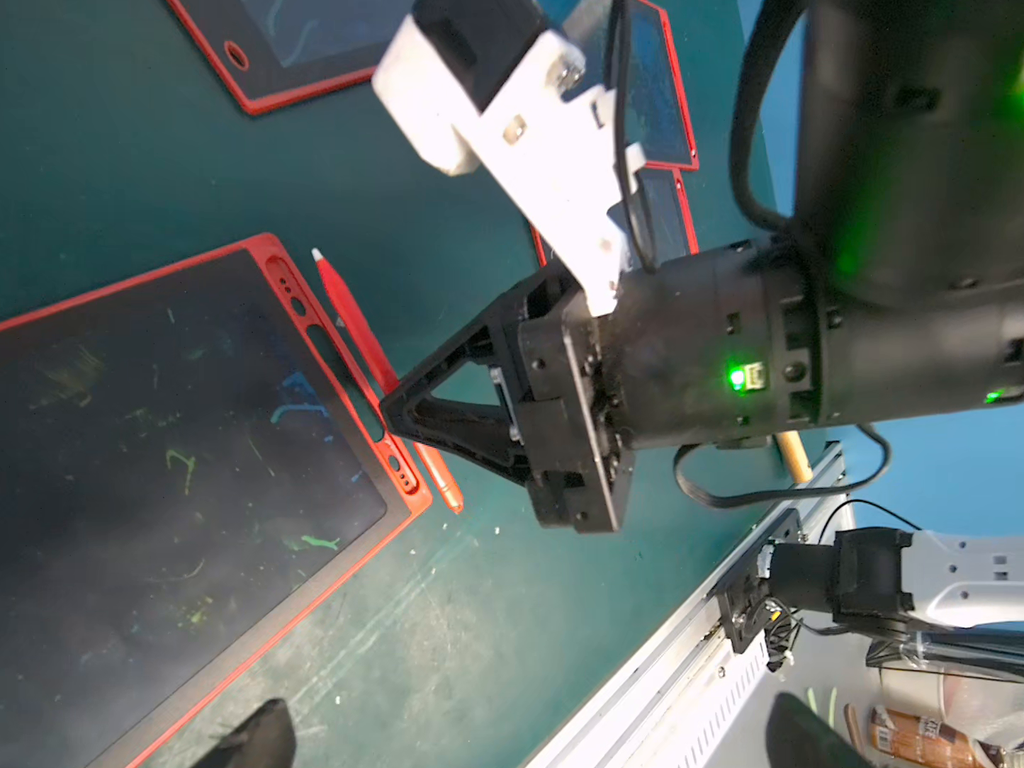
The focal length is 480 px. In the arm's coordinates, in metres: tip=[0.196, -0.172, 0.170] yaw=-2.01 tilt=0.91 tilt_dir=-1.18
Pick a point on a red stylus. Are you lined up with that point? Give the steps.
Red stylus: at (334, 284)
Where the gripper would land if lowered vertically: (301, 593)
Gap right in the image ≈ 0.003 m
Gap up in the image ≈ 0.134 m
Image right, in the arm's axes = (cos(yaw), sin(yaw)) = (cos(-2.01), sin(-2.01)) = (-0.425, -0.905)
Image up, in the arm's axes = (-sin(yaw), cos(yaw)) = (0.905, -0.425)
Move = gap right × image right + gap up × image up = 0.003 × (-0.425, -0.905) + 0.134 × (0.905, -0.425) = (0.120, -0.060) m
New position = tip + move = (0.196, -0.172) + (0.120, -0.060) = (0.316, -0.232) m
Length of the move = √(0.120² + (-0.060)²) = 0.134 m
Lined up (within 0.02 m)? 0.134 ≥ 0.02, so no
